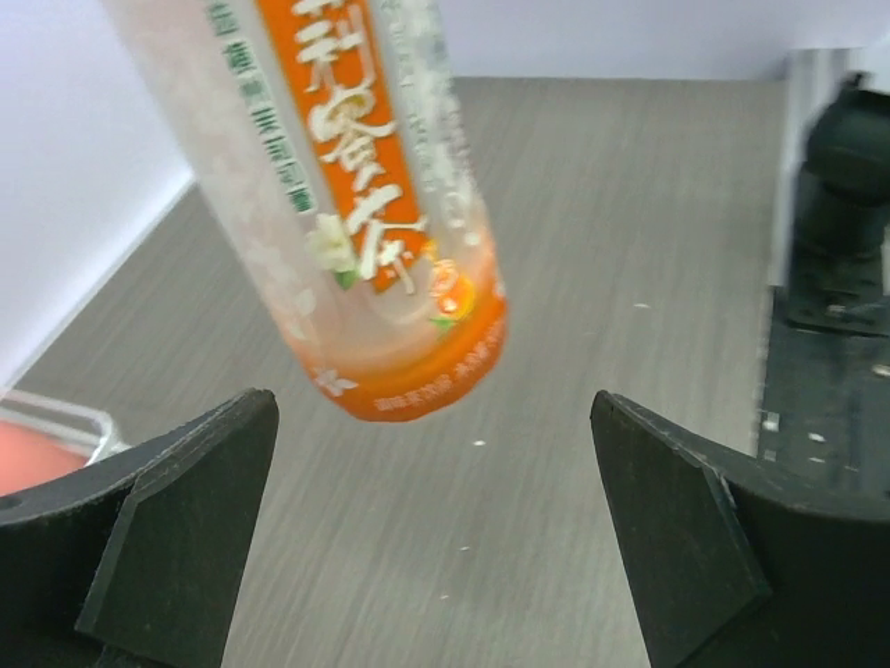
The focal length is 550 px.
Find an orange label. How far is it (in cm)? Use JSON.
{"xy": [323, 38], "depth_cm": 9.8}
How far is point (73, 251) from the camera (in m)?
0.650
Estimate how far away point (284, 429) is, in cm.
47.3
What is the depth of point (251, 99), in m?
0.100
